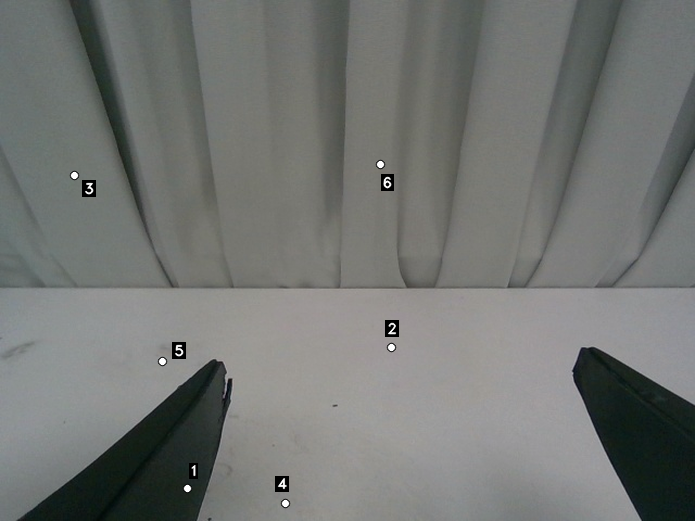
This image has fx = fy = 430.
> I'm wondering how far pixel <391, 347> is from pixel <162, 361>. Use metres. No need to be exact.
0.25 meters
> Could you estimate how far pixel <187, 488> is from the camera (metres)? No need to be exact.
0.08 meters
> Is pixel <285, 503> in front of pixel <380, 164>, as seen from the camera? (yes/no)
yes
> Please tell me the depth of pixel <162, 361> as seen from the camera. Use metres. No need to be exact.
0.47 meters
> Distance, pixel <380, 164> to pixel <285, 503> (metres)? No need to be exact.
0.33 meters
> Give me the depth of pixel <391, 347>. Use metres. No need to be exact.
0.49 meters
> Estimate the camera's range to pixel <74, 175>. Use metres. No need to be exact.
0.47 meters
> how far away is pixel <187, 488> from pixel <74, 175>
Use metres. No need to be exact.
0.49 meters
